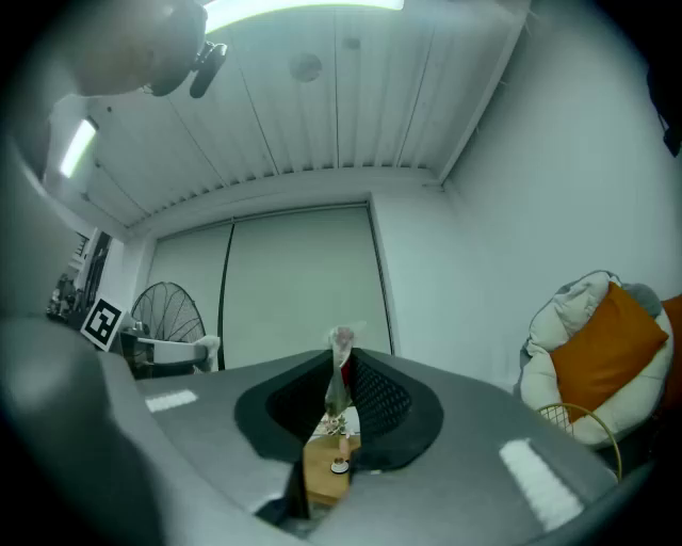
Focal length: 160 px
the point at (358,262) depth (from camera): 164.7 cm
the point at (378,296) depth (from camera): 152.1 cm
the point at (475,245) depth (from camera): 143.7 cm
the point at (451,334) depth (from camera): 117.8 cm
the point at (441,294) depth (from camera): 130.0 cm
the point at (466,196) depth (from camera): 144.1 cm
